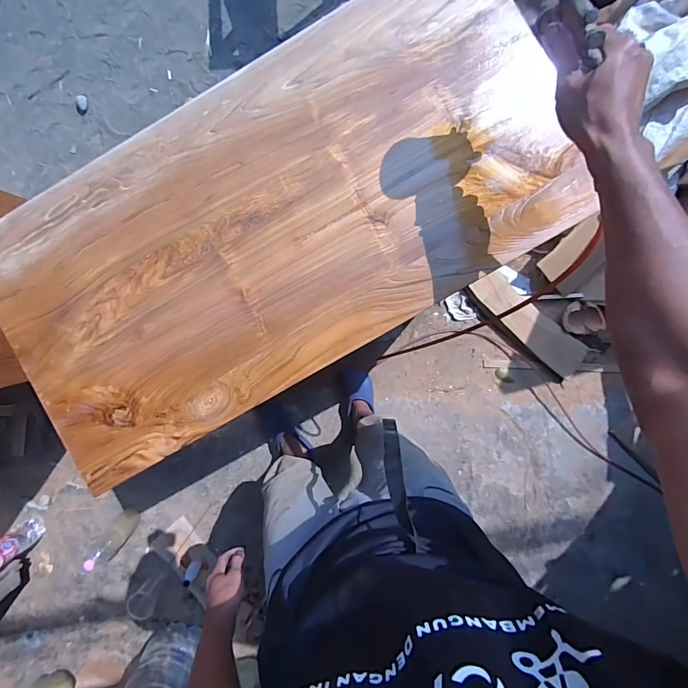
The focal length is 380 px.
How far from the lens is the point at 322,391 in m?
1.438

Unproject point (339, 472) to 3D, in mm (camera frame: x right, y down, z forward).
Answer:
(-23, 445, 1379)

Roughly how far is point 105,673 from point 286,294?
1.735m

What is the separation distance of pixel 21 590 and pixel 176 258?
5.483ft

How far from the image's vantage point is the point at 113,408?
2.032 feet

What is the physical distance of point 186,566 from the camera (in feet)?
4.613

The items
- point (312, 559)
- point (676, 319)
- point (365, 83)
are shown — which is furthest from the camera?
point (365, 83)

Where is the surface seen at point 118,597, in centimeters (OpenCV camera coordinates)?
(-85.1, 93.8, 143.6)

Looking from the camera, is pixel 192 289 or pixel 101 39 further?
pixel 101 39

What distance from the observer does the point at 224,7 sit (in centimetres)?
128.0

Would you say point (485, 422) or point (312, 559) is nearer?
point (312, 559)

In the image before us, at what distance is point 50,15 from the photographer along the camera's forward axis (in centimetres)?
122.9

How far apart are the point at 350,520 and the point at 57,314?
1.871 feet

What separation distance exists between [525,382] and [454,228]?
40.16 inches

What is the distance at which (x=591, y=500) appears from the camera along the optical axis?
4.664 ft

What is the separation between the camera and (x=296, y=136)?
0.585 m

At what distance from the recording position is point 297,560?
51.4cm

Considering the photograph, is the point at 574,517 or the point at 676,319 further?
the point at 574,517

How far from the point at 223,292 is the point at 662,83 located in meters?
1.270

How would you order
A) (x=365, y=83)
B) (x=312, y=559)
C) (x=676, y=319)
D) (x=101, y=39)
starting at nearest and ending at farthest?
1. (x=676, y=319)
2. (x=312, y=559)
3. (x=365, y=83)
4. (x=101, y=39)

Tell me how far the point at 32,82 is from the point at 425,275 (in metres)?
1.706

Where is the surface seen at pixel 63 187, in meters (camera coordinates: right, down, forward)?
(-0.471, -0.263, 0.583)

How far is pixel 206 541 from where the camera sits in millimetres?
1411
